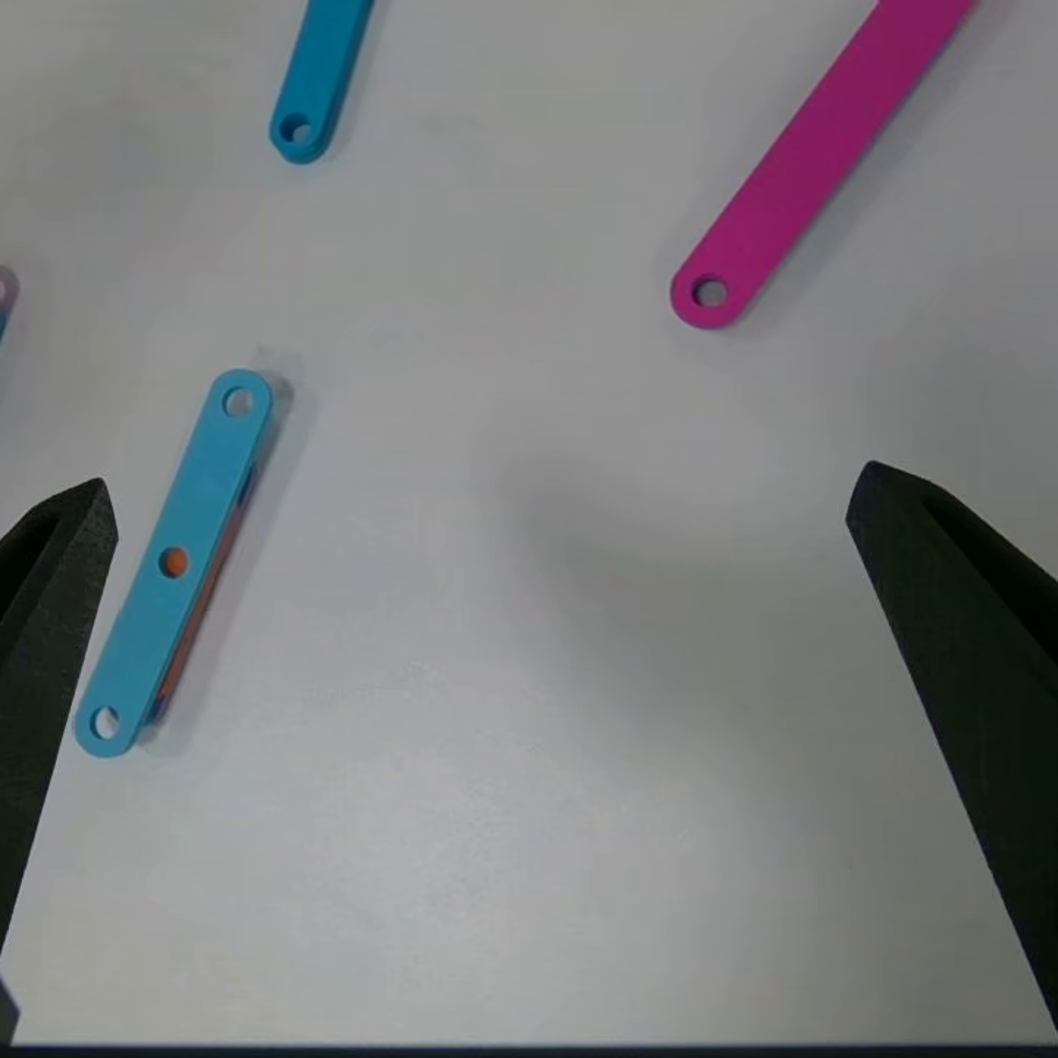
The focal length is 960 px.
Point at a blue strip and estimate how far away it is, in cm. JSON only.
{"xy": [209, 490], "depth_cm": 27.7}
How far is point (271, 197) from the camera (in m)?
0.30
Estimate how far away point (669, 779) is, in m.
0.24
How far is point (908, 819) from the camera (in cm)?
23.0
